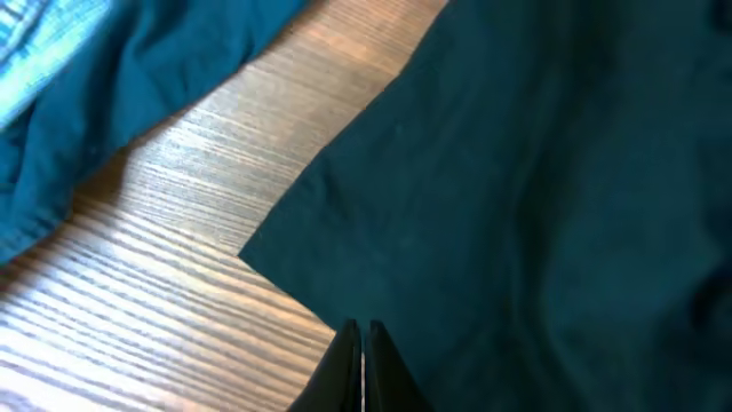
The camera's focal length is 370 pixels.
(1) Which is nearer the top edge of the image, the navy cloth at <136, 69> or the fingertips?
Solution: The navy cloth at <136, 69> is closer to the top edge than the fingertips.
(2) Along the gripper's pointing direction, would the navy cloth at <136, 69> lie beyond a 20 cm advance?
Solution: no
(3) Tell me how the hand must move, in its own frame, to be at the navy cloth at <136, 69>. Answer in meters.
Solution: It's 0.106 m to the left, 0.055 m up and 0.110 m forward in the gripper's frame.
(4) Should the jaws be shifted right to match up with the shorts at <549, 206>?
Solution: yes
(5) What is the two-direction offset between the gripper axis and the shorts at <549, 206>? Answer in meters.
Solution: In the gripper frame, pointing the fingers straight at the shorts at <549, 206> calls for a shift of 0.112 m to the right and 0.027 m down.
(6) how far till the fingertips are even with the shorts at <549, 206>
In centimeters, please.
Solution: Around 13.3 cm to go.
